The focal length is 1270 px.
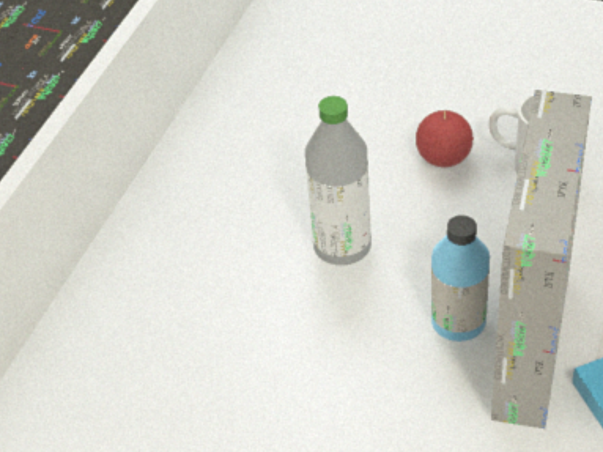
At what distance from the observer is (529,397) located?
1.22 metres

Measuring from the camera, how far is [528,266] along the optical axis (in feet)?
3.58

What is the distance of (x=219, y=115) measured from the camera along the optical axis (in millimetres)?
1619

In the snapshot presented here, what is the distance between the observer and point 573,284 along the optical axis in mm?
1383

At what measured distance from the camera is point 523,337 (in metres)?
1.16

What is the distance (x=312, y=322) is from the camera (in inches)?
54.00

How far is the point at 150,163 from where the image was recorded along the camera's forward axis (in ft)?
5.14

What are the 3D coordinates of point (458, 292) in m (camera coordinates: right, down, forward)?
(0.160, 0.067, 1.282)

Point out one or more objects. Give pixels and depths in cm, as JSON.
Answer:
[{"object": "bottle", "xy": [460, 282], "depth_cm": 127.1}]

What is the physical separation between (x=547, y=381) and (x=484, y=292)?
0.14 metres

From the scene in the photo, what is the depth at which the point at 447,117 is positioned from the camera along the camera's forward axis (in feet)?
4.89

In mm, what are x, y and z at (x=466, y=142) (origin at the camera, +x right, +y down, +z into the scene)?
(194, -98, 1489)
